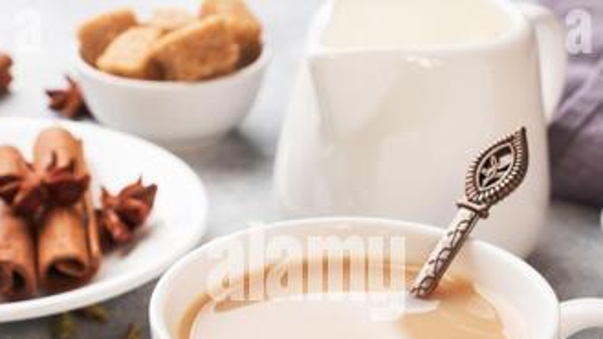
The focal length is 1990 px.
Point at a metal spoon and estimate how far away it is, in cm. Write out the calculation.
Location: (477, 204)
Edge pixels: (415, 295), (525, 129)
Apparent span = √((525 - 415)² + (295 - 129)²) = 199 px
Actual span ≈ 5.5 cm
Depth = focal length × actual span / apparent span = 1990 × 5.5 / 199 = 55.0 cm
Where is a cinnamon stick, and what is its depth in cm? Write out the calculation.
Location: (66, 220)
Edge pixels: (59, 127), (70, 288)
Apparent span = √((70 - 59)² + (288 - 127)²) = 161 px
Actual span ≈ 5.2 cm
Depth = focal length × actual span / apparent span = 1990 × 5.2 / 161 = 64.3 cm
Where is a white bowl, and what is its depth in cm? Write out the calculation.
Location: (171, 103)
Edge pixels: (87, 101), (252, 103)
Apparent span = √((252 - 87)² + (103 - 101)²) = 165 px
Actual span ≈ 6.1 cm
Depth = focal length × actual span / apparent span = 1990 × 6.1 / 165 = 73.6 cm
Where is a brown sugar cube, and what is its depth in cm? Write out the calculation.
Location: (198, 52)
Edge pixels: (154, 61), (235, 43)
Apparent span = √((235 - 154)² + (61 - 43)²) = 83 px
Actual span ≈ 3.0 cm
Depth = focal length × actual span / apparent span = 1990 × 3.0 / 83 = 71.9 cm
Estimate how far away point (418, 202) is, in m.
0.624
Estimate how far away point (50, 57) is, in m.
0.831
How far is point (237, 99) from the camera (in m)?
0.744
